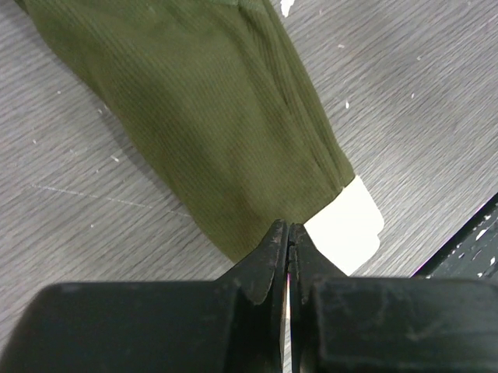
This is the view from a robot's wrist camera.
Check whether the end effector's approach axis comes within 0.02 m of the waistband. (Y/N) N
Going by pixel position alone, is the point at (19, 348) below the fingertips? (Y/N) Y
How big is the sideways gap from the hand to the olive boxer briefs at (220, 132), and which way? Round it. Left: 0.03 m
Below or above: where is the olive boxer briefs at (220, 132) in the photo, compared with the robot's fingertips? Above
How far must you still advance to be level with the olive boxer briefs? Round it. ~0.03 m
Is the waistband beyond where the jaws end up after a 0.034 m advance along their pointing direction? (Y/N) N
